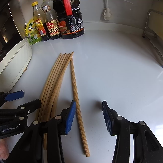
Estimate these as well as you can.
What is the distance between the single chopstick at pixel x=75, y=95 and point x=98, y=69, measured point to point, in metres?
0.076 m.
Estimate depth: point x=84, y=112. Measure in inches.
4.8 in.
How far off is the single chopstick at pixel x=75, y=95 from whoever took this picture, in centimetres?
13.9 cm.
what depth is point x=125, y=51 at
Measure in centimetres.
18.7 cm.
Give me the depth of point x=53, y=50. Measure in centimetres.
25.3 cm.
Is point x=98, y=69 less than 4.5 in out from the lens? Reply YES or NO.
NO.
